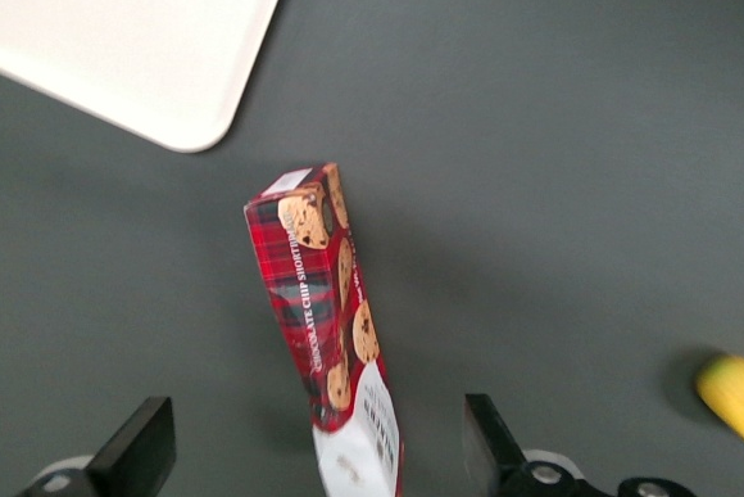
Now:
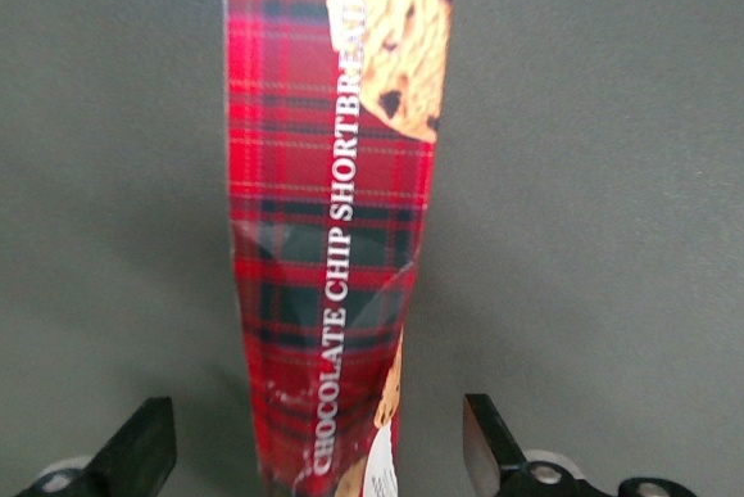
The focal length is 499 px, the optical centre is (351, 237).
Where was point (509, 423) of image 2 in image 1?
[434, 332]
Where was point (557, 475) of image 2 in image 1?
on the gripper
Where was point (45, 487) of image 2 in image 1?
on the gripper
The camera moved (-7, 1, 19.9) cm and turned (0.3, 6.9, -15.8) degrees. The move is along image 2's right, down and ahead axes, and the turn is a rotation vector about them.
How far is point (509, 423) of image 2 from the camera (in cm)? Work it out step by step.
Match in image 1: (434, 332)
Lens distortion: small
With the camera's turn undone = (434, 332) rotated by (-0.3, -6.9, 15.8) degrees = (345, 344)
Shift in x = 345 − 509 = -164 px
Pixels from centre = 345 − 351 = -6 px
Depth = (focal length × move right − pixels from centre × move ahead) / shift = (499 × (-7) − (-6) × 19.9) / (-164) = (-3493 − (-119.4)) / (-164) = -3373.6 / (-164) = 20.6 cm
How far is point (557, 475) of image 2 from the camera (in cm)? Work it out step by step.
Match in image 1: it moves with the camera, so can't triangulate
Estimated depth ≈ 10.2 cm
